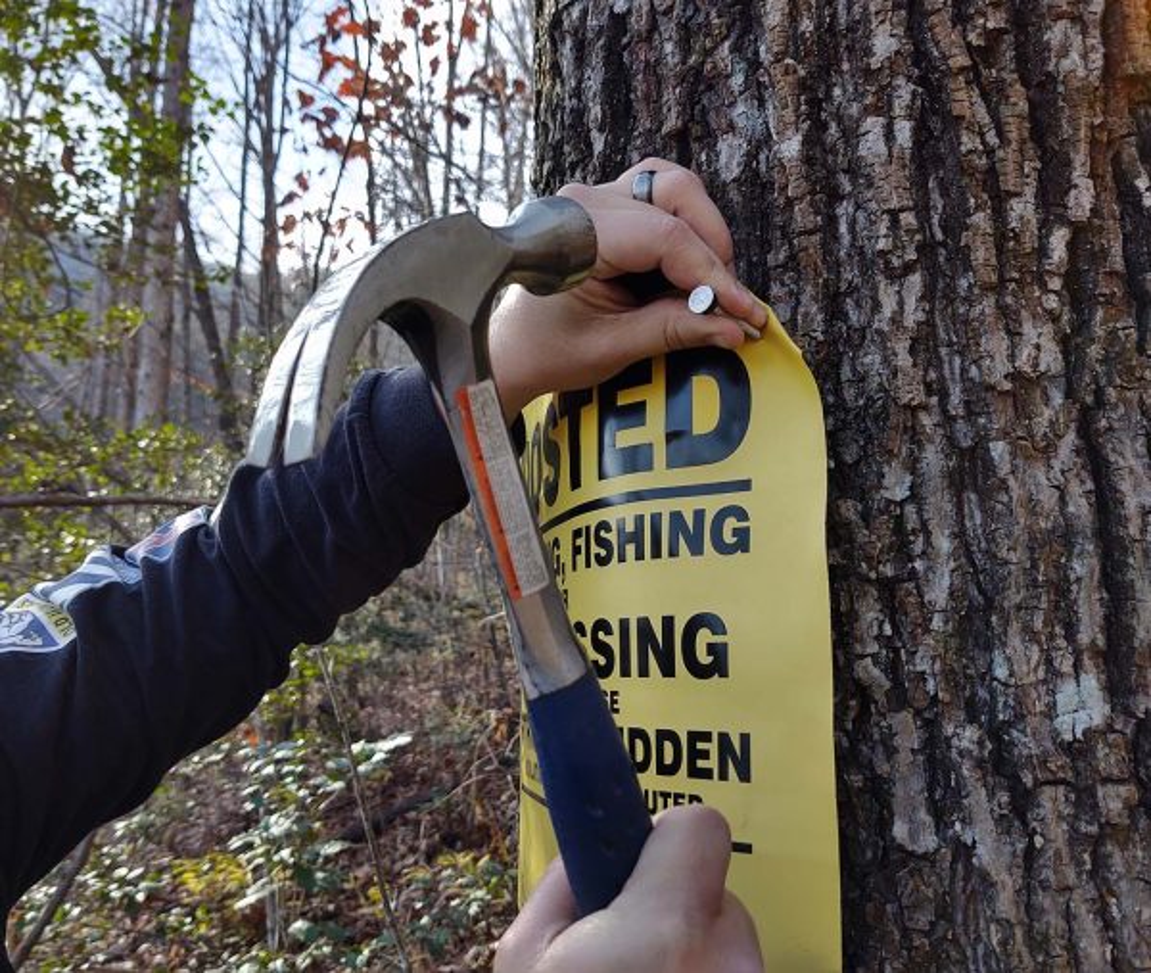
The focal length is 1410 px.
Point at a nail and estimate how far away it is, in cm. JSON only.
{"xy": [710, 304], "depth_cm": 52.4}
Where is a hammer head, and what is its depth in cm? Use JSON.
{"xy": [421, 309], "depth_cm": 47.2}
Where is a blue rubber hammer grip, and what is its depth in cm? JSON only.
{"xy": [589, 791], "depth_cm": 46.0}
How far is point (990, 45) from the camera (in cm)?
51.0
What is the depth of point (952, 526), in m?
0.498
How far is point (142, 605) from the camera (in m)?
0.610
